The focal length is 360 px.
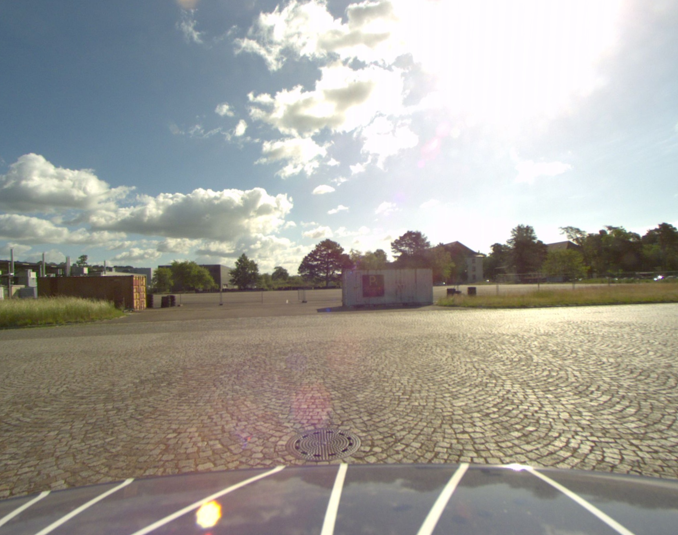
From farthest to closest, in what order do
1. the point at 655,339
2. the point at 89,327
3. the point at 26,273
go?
the point at 26,273
the point at 89,327
the point at 655,339

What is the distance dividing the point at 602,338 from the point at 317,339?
26.5ft

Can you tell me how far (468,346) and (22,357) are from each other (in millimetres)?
11479

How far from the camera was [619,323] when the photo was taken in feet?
43.9

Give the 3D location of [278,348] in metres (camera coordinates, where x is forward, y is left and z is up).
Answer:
(9.42, 1.60, -2.15)

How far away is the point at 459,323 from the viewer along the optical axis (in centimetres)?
1397

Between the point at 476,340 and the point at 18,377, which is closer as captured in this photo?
the point at 18,377

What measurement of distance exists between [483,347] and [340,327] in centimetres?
598

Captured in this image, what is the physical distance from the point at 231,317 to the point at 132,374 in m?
13.2

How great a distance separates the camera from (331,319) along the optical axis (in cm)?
1745

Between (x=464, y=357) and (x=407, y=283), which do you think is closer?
(x=464, y=357)

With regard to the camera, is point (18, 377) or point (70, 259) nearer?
point (18, 377)

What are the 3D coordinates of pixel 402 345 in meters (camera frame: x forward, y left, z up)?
(9.30, -1.68, -2.07)

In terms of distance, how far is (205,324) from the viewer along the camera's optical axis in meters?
17.0

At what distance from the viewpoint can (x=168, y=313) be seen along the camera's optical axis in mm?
23529

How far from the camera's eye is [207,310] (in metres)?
25.8

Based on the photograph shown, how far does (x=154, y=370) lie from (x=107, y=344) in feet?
16.6

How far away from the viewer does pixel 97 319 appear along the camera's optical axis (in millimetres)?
19652

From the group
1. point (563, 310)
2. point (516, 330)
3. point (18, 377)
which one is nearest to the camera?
point (18, 377)

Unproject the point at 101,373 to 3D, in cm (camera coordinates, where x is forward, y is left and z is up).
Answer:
(722, 479, -216)

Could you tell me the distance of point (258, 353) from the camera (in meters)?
8.64

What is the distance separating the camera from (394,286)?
24.4 m

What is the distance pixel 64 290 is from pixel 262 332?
1994 cm
